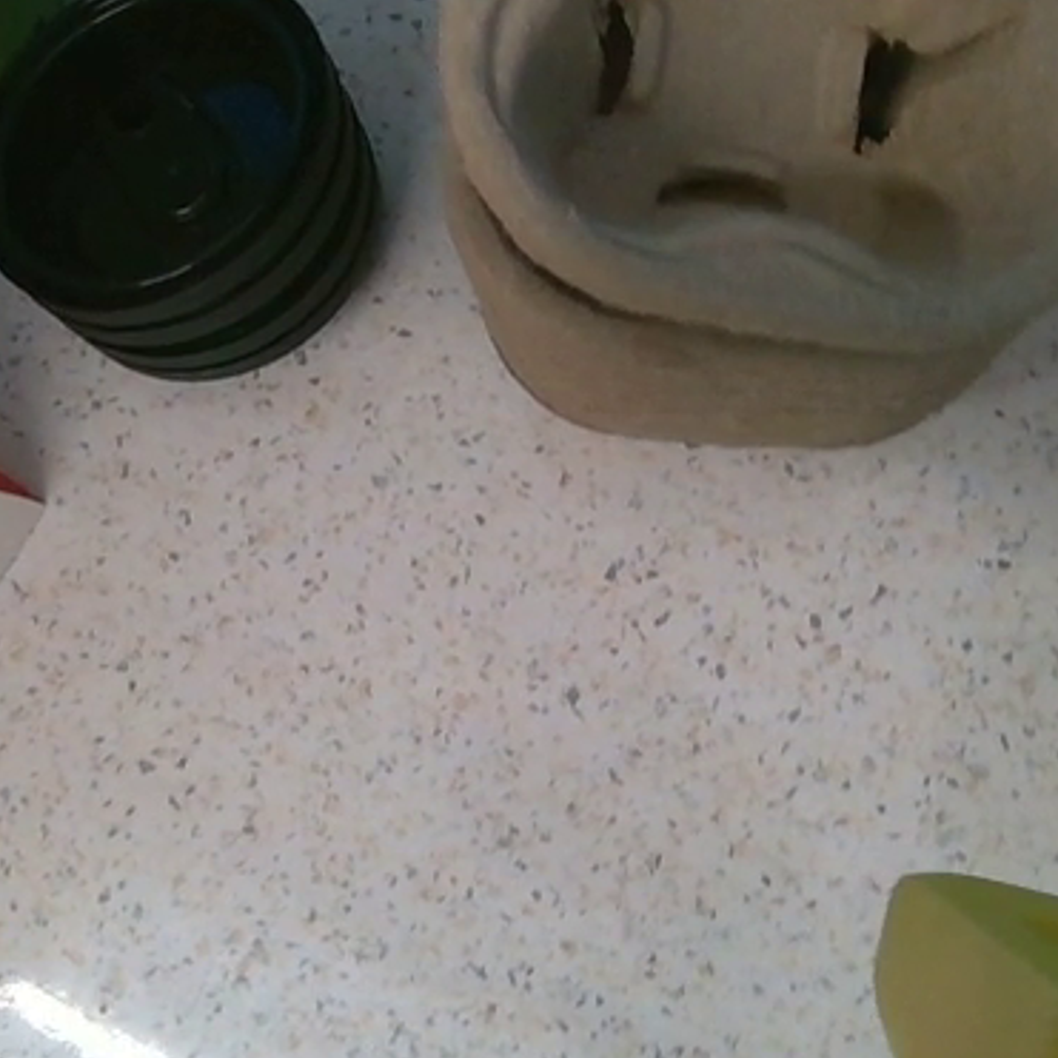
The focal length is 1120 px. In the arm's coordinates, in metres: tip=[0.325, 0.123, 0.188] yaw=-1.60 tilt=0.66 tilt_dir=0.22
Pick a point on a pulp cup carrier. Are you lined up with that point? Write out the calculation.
Pulp cup carrier: pixel (825, 135)
Where the gripper would land, going straight down: (557, 793)
Error right in the image ≈ 0.058 m
Error up in the image ≈ 0.120 m
Image right, in the arm's axes = (cos(yaw), sin(yaw)) = (cos(-1.60), sin(-1.60)) = (-0.029, -1.000)
Image up, in the arm's axes = (-sin(yaw), cos(yaw)) = (1.000, -0.029)
Move = error right * image right + error up * image up = 0.058 * (-0.029, -1.000) + 0.120 * (1.000, -0.029) = (0.118, -0.061) m
Target = tip + move = (0.325, 0.123) + (0.118, -0.061) = (0.443, 0.062) m
Length of the move = sqrt(0.118^2 + (-0.061)^2) = 0.133 m
Lined up (within 0.02 m)? 0.133 >= 0.02, so no
